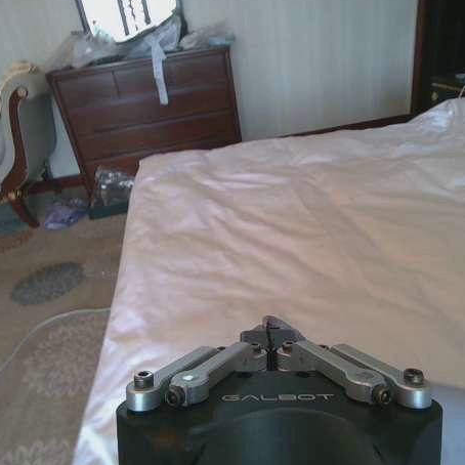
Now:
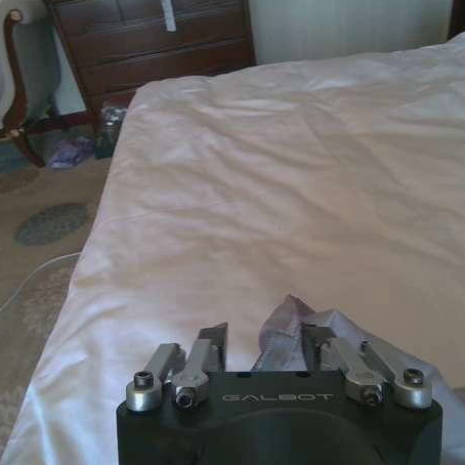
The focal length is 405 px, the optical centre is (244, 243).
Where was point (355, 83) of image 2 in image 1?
[335, 159]
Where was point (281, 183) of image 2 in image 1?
[281, 250]
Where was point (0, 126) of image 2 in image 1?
out of view
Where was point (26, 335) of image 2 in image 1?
[26, 394]
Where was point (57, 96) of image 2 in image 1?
[52, 161]
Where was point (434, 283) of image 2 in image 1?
[412, 331]
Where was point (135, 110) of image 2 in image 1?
[143, 182]
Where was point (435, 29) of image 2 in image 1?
[399, 100]
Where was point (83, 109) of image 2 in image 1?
[76, 172]
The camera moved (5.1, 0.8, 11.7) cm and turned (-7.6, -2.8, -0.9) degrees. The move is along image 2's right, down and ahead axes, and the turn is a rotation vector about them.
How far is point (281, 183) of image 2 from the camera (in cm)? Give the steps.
Match in image 1: (281, 250)
Lens distortion: small
Without the rotation = (281, 250) rotated by (7.6, 2.8, 0.9) degrees = (302, 197)
Disparity in x = 302 - 281 = 21 px
Pixels from centre = 302 - 244 = 58 px
Depth = (focal length * move right - pixels from centre * move ahead) / disparity = (405 * 5.1 - 58 * 11.7) / 21 = (2065.5 - 678.6) / 21 = 1386.9 / 21 = 66.0 cm
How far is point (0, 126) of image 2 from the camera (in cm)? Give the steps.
Match in image 1: out of view, so can't triangulate
Depth by eye ≈ 240.4 cm
